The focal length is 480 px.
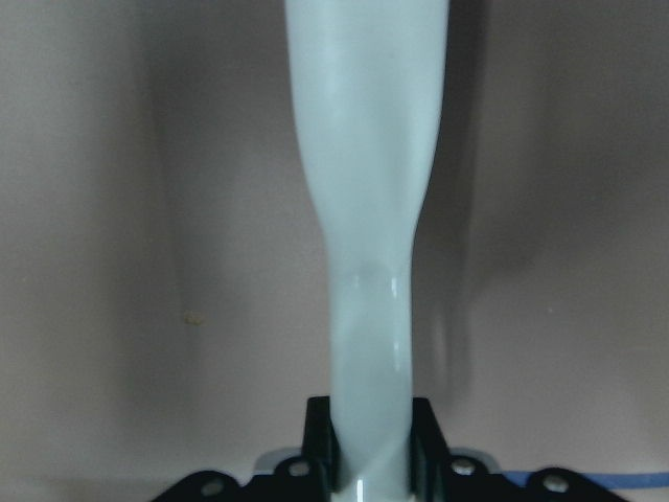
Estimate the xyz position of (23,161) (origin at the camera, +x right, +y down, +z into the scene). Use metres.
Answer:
(-0.119, -0.035, 0.183)

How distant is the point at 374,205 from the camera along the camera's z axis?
0.135 metres

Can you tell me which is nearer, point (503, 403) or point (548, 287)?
point (548, 287)

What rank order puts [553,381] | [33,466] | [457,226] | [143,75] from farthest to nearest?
[33,466] → [553,381] → [457,226] → [143,75]

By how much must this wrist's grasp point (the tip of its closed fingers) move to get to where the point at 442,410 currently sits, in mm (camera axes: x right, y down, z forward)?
(37, 16, 66)

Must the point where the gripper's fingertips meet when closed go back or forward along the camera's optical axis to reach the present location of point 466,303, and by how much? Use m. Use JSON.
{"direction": "forward", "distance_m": 0.045}

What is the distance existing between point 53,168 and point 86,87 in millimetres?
35

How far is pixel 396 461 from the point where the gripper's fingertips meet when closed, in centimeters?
2.3

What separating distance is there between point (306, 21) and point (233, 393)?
16.2 cm

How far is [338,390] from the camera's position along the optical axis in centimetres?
13.8

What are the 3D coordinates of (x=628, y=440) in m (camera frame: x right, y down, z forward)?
(0.140, 0.090, 0.232)

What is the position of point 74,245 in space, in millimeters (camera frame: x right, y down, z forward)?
(-106, -3, 196)

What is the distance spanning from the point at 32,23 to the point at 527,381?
0.240 metres

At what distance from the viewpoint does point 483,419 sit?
0.228 metres

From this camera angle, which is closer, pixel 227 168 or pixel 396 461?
pixel 396 461

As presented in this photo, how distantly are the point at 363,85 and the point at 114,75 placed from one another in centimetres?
9.7

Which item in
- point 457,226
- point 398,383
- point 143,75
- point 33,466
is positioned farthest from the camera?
point 33,466

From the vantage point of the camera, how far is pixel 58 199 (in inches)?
7.41

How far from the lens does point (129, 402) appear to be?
225 mm

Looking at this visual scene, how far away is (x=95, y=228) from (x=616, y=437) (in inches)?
9.96

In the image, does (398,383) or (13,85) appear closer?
(398,383)

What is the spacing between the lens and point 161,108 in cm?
17.5

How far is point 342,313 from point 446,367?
0.322 ft

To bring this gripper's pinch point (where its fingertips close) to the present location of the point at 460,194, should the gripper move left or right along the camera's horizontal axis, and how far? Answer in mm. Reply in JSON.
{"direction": "right", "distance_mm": 35}

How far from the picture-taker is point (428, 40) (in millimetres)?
130

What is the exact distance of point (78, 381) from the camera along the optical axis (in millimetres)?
221

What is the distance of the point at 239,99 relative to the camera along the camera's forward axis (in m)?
0.174
